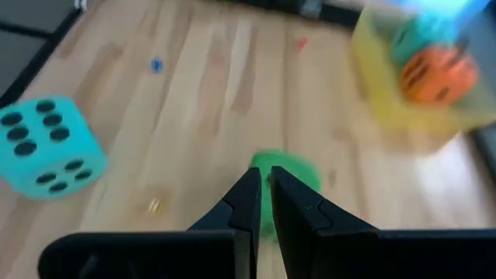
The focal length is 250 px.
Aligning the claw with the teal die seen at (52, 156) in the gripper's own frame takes 19.2 cm to the left and 4.2 cm down.
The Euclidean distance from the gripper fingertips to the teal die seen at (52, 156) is 22.8 cm.
